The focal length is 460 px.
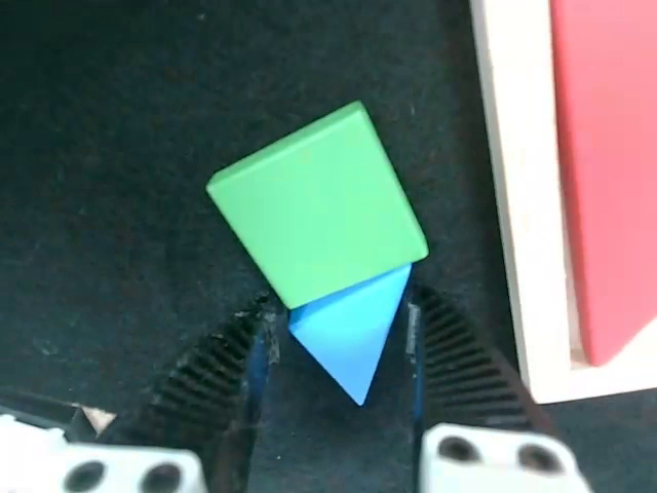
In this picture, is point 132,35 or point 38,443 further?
point 38,443

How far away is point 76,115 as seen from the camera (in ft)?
0.315

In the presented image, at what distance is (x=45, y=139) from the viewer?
99mm

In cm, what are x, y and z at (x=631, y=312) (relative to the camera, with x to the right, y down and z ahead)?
(6.8, 1.6, 10.3)

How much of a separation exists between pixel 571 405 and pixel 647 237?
0.057 metres

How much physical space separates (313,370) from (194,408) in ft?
0.151

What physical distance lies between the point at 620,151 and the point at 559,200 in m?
0.014

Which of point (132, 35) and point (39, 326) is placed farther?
point (39, 326)

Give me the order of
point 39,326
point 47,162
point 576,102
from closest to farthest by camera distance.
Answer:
point 576,102 → point 47,162 → point 39,326

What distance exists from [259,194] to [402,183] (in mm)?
30

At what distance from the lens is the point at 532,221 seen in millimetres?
93

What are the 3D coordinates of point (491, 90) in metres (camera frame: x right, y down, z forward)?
(0.030, -0.026, 0.083)

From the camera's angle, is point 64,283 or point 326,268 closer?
point 326,268

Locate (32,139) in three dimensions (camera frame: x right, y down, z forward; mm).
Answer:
(-62, -21, 100)

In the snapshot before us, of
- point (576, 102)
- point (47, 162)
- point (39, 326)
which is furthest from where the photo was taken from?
point (39, 326)

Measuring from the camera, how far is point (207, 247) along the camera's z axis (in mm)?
110

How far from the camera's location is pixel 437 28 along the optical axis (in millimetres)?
83

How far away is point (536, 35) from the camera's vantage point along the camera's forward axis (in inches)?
3.02

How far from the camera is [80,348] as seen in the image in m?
0.131

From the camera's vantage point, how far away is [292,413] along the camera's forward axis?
0.137m

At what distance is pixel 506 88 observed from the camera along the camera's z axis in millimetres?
81

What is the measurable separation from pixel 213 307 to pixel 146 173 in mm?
38

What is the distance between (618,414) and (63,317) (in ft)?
0.503
